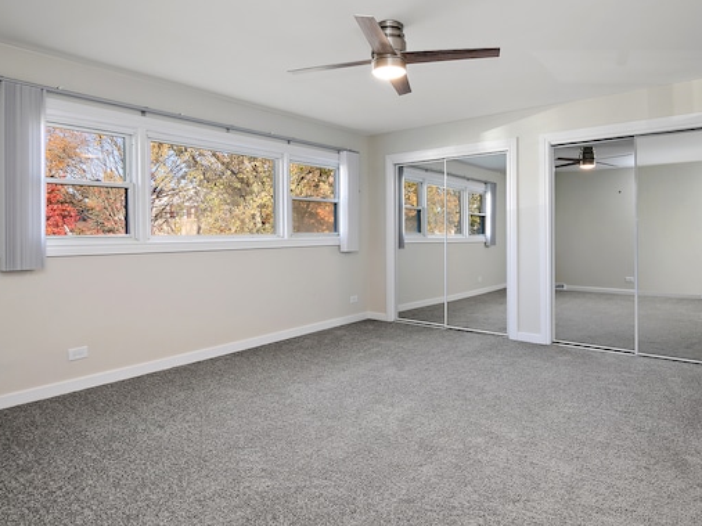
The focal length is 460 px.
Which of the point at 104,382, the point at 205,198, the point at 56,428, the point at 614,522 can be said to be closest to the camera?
the point at 614,522

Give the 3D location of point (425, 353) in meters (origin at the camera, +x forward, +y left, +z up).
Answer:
(4.61, -0.75, -0.90)

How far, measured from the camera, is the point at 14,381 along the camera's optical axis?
3408 mm

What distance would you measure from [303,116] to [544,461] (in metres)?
4.29

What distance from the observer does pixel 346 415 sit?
10.1ft

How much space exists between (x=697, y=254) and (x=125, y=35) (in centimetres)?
505

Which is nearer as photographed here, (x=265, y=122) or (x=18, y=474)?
(x=18, y=474)

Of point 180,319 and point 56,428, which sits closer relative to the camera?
point 56,428

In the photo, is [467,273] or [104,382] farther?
[467,273]

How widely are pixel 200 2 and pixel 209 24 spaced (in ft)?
0.95

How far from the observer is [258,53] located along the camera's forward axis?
343 centimetres

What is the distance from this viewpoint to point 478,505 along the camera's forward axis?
6.68 feet

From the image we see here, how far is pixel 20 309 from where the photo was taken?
342 centimetres

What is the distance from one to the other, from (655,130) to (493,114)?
162 cm

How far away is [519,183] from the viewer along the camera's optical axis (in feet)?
16.3

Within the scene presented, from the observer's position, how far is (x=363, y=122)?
5.53 meters

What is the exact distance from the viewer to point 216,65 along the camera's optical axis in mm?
3702

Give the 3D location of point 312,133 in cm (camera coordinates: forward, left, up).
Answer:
(556, 46, 157)

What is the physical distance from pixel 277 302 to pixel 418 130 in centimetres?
278

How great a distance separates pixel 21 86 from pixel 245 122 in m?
1.97

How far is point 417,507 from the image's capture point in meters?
2.04

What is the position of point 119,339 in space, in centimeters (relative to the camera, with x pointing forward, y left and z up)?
(395, 191, -63)

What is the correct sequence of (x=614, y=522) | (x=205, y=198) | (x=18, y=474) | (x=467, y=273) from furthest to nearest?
(x=467, y=273) > (x=205, y=198) > (x=18, y=474) > (x=614, y=522)
